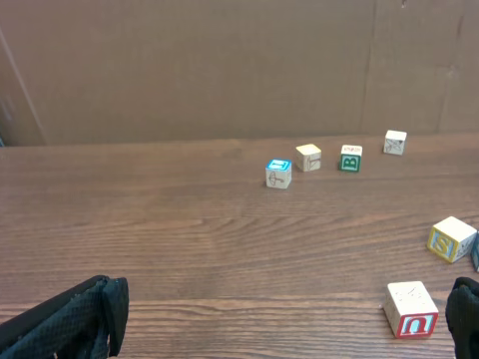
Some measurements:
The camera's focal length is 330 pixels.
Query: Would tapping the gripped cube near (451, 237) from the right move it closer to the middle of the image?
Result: yes
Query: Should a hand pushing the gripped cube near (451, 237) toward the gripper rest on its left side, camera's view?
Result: no
